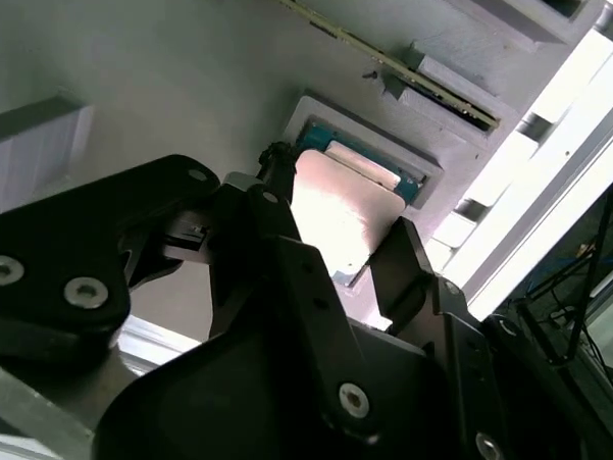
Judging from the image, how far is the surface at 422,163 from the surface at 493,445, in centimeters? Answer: 9.6 centimeters
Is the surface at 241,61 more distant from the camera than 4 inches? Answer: Yes
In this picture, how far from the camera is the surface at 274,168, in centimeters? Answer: 13.2 centimeters
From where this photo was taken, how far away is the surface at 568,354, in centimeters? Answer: 87.2 centimeters
